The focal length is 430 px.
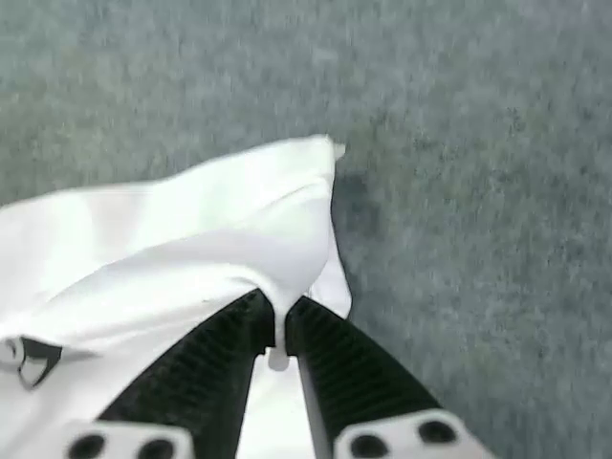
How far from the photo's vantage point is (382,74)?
0.262 metres

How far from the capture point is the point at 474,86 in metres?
0.260

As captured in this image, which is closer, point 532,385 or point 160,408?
point 160,408

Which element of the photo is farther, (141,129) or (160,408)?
(141,129)

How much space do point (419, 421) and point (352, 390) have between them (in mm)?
16

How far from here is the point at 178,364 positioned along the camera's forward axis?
9.4 centimetres

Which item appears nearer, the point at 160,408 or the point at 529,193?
the point at 160,408

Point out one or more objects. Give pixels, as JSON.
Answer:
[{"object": "white shirt", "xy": [192, 230]}]

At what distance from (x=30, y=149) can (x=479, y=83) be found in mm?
275

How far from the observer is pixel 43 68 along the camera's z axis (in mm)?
268

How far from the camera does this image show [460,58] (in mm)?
261

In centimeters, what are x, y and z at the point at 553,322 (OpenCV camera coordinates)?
(14.7, 5.8, 25.4)

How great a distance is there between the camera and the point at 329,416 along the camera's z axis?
0.268ft

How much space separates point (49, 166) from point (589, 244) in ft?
1.070

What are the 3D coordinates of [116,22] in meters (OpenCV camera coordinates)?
(-0.113, -0.123, 0.268)

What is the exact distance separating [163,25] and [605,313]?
314 mm

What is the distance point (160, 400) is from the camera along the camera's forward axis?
0.083 metres

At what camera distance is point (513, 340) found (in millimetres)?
255
